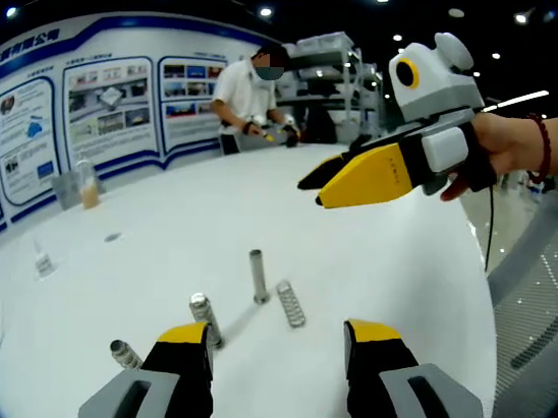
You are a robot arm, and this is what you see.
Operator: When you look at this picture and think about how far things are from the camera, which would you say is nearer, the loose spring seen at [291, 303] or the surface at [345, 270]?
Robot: The loose spring seen at [291, 303].
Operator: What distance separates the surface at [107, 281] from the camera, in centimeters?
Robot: Approx. 22.1 cm.
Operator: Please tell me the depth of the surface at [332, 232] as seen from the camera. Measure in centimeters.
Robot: Approx. 33.4 cm.
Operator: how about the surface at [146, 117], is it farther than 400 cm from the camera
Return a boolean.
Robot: False
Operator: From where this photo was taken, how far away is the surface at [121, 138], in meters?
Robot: Approx. 1.565 m.
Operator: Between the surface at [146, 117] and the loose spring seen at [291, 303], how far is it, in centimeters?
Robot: Approx. 225.7 cm.
